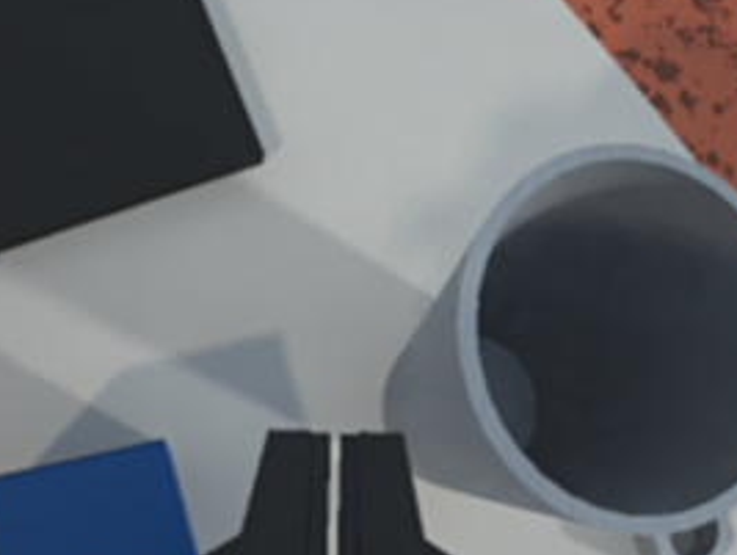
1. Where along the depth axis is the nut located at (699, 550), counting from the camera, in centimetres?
24.3 centimetres
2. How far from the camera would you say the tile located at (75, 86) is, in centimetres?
24.2 centimetres
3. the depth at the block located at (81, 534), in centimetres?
18.1 centimetres
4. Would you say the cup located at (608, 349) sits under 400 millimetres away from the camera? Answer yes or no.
Yes
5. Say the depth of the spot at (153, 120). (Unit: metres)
0.244 metres
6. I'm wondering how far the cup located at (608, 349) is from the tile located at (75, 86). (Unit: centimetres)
16.4 centimetres
